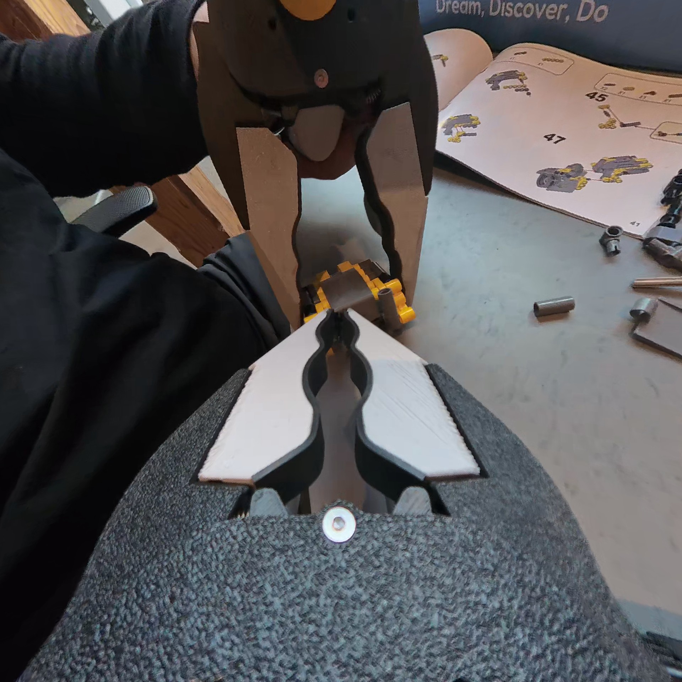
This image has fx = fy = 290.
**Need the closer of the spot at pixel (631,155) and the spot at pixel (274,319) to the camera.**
Comparing how far the spot at pixel (631,155) and the spot at pixel (274,319) are from the camera, the nearer is the spot at pixel (631,155).

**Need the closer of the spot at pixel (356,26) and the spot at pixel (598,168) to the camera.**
Comparing how far the spot at pixel (356,26) and the spot at pixel (598,168) are from the camera, the nearer is the spot at pixel (356,26).

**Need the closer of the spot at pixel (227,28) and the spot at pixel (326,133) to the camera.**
Comparing how far the spot at pixel (227,28) and the spot at pixel (326,133) are from the camera, the nearer is the spot at pixel (227,28).

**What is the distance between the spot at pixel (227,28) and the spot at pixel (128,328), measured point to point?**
Taking depth into account, the spot at pixel (227,28) and the spot at pixel (128,328) are 17.4 cm apart.

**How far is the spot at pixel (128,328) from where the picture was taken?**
The range from the camera to the spot at pixel (128,328) is 19.6 cm.

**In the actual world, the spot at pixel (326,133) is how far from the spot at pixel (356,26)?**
The actual distance between the spot at pixel (326,133) and the spot at pixel (356,26) is close to 4.1 cm.

